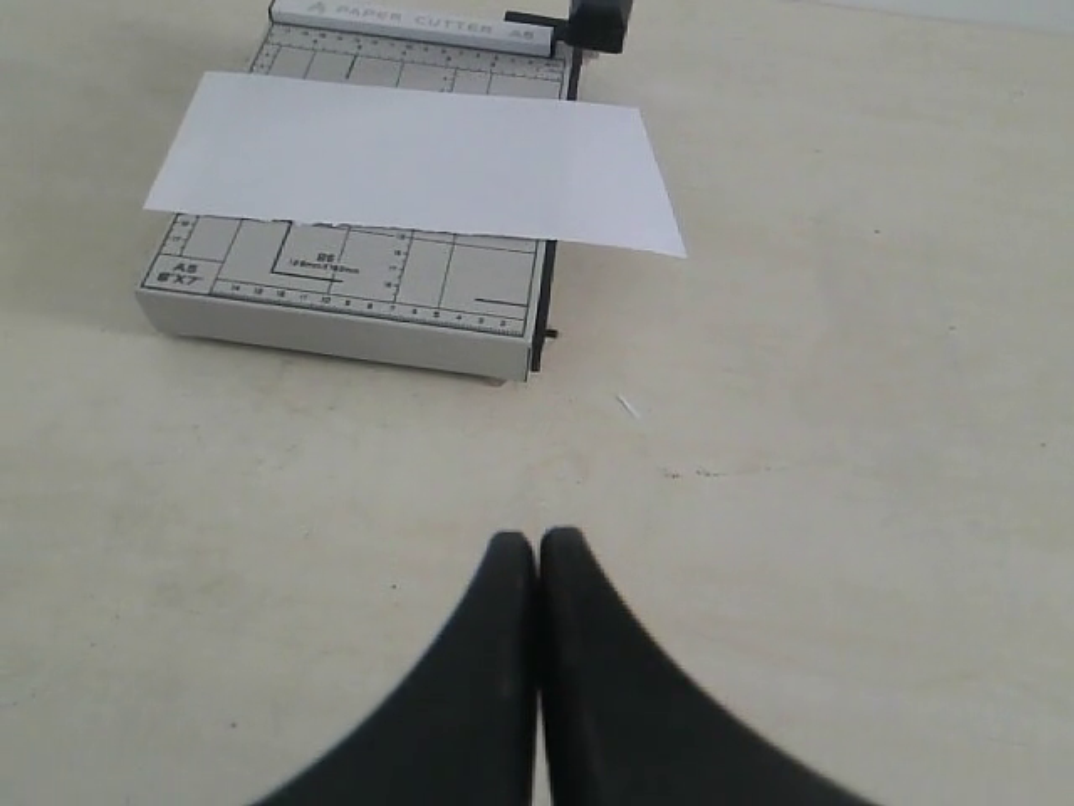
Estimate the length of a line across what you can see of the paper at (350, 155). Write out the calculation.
True size ≈ 25.0 cm
Endpoints: (175, 140), (662, 182)
Size in the image = sqrt((662 - 175)^2 + (182 - 140)^2) = 489 px
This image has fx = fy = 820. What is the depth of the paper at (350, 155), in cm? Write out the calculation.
Distance from the camera = focal length * true size / size in the image = 820 * 25.0 / 489 = 41.9 cm
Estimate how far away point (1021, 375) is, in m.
0.42
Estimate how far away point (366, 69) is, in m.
0.47
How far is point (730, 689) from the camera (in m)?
0.32
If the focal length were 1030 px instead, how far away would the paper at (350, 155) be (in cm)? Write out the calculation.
Distance from the camera = focal length * true size / size in the image = 1030 * 25.0 / 489 = 52.7 cm
